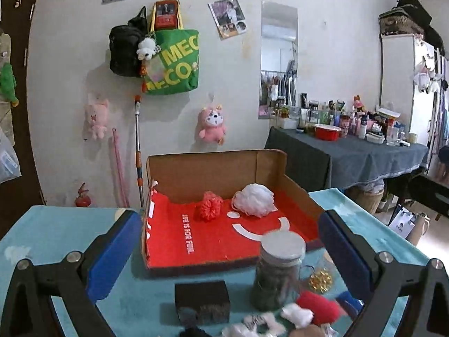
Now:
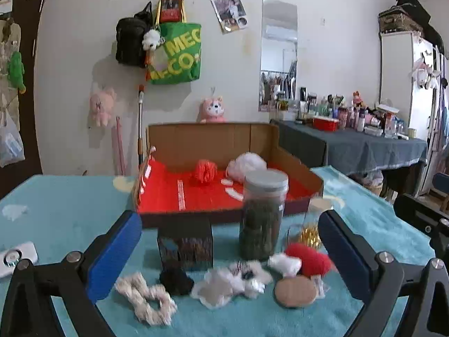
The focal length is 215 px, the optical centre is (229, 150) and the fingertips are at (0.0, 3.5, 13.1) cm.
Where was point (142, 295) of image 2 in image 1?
out of view
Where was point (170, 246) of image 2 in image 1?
[189, 311]
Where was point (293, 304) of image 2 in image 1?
out of view
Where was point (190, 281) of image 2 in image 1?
out of view
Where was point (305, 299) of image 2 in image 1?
out of view
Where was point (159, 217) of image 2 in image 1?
[169, 268]
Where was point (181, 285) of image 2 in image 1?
out of view
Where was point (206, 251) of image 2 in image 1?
[223, 313]
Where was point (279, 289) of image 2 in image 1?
out of view
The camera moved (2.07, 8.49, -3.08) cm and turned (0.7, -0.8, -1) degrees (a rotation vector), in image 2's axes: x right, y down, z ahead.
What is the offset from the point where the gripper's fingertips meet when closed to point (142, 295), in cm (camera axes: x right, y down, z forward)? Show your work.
Same point in image 1: out of view, so can't triangulate
Depth ≈ 18.0 cm
Right of the camera ≈ -9.4 cm
Down from the camera ≈ 15.7 cm
Offset = (right, down, depth) − fingertips = (-9.4, 15.7, 18.0) − (0.0, 3.5, 13.1) = (-9.4, 12.2, 4.9) cm
Between the fingers? no
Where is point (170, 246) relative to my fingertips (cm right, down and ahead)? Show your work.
Same point in image 1: (189, 311)
Lens distortion: too large to triangulate
Depth ≈ 23.5 cm
Right of the camera ≈ -7.1 cm
Down from the camera ≈ 11.6 cm
Offset = (right, down, depth) − fingertips = (-7.1, 11.6, 23.5) − (0.0, 3.5, 13.1) = (-7.1, 8.1, 10.4) cm
Between the fingers? no
